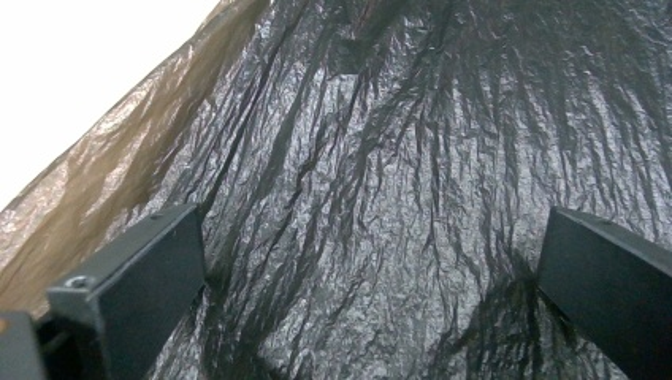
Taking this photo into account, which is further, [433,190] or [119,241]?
[433,190]

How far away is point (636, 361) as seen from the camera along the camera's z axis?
6.4 centimetres

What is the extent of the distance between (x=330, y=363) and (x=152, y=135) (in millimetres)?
82

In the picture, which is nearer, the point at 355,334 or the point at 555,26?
the point at 355,334

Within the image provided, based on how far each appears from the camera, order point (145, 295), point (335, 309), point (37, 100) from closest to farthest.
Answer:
point (145, 295)
point (335, 309)
point (37, 100)

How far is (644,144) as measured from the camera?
0.338 ft

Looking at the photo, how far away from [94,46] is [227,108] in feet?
0.26

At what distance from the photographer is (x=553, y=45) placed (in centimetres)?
12.9

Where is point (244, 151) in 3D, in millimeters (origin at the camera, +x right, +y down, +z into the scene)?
(-27, -12, 102)

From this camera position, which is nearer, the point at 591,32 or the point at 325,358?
the point at 325,358

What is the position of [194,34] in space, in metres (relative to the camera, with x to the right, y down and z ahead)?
(-0.053, -0.060, 0.129)

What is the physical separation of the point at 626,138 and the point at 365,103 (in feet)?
0.26

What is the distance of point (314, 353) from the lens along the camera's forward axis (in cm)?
8.1

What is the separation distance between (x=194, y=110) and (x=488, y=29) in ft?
0.38

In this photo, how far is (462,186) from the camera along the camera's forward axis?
0.10 m

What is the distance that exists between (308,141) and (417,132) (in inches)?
1.32

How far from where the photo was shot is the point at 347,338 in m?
0.08

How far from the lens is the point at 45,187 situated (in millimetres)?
96

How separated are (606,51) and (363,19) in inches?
3.54

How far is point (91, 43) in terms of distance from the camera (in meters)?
0.14

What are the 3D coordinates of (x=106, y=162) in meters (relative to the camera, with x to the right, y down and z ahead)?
(-0.066, -0.008, 0.099)

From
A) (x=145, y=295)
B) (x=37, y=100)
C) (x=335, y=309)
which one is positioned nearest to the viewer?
(x=145, y=295)

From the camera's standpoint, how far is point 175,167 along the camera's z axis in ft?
0.33
